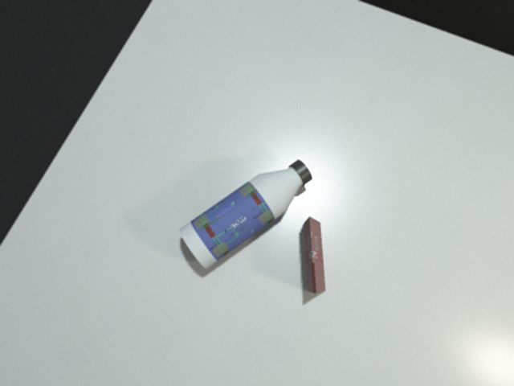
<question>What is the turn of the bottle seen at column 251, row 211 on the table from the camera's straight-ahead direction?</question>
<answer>about 55 degrees</answer>
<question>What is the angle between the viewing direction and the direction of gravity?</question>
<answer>about 14 degrees</answer>
